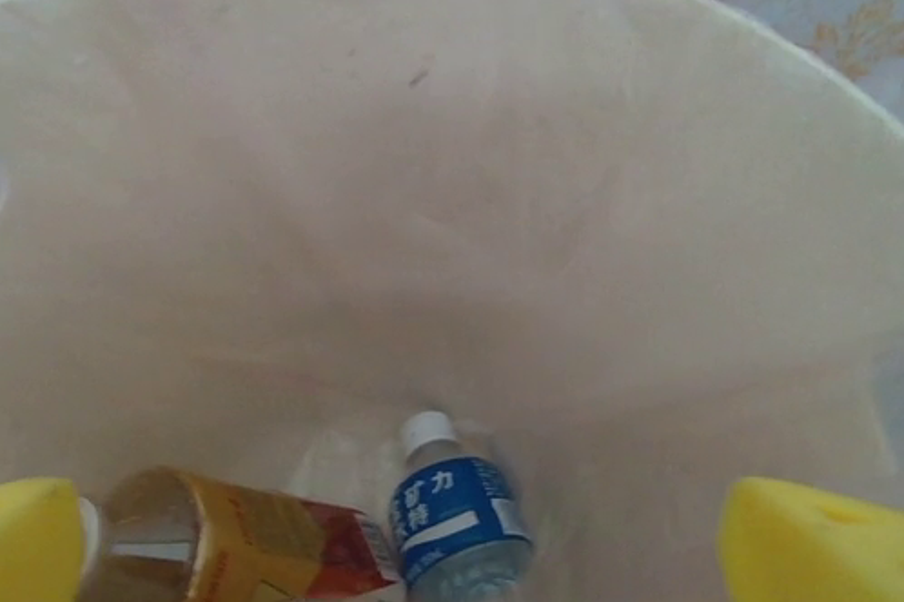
Straight-line distance, gripper fingertips to the white cap near (431, 427)?
301 mm
How far ahead of the fingertips is the blue label near (454, 504), measured along the gripper's pointing direction?
179 mm
fingertips to the bottle near (461, 539), forward component along the gripper's axis only?
164 mm
Looking through the wrist camera, do I go up or down to face the bottle near (461, 539) head-on?
down
Quick one: is the bottle near (461, 539) leftward of the tool tip? Write 1 for yes and 0 for no.
0
